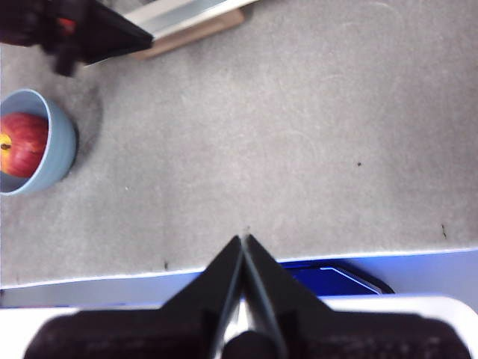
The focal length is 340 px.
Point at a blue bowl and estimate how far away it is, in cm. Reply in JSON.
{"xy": [60, 149], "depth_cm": 36.4}
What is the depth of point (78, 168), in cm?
40.4
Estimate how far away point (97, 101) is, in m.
0.409
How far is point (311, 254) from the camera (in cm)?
28.6
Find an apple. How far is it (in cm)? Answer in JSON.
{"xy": [24, 131], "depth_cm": 35.7}
